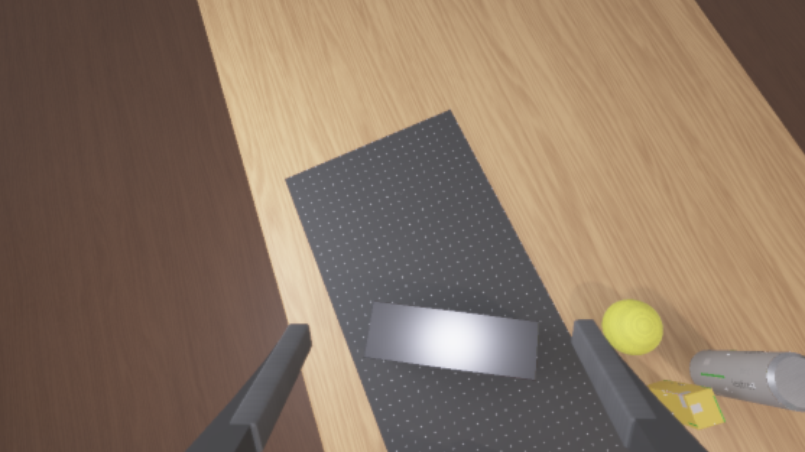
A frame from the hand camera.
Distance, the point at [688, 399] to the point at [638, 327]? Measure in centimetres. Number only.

8.3

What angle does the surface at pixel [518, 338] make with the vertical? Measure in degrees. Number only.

90

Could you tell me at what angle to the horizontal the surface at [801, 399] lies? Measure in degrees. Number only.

1

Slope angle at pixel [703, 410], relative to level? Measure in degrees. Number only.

0

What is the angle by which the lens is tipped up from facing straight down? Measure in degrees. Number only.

18

